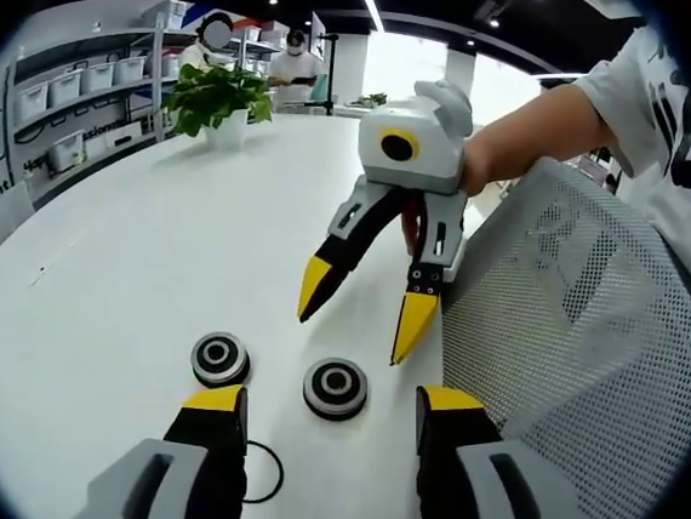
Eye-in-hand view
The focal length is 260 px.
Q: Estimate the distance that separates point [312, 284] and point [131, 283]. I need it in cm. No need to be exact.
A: 22
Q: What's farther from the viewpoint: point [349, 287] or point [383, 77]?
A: point [383, 77]
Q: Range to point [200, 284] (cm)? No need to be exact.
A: 23
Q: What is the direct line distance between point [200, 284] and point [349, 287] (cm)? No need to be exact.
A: 15
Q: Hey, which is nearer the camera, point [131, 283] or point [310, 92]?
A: point [131, 283]
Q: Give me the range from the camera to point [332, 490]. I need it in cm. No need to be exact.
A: 11
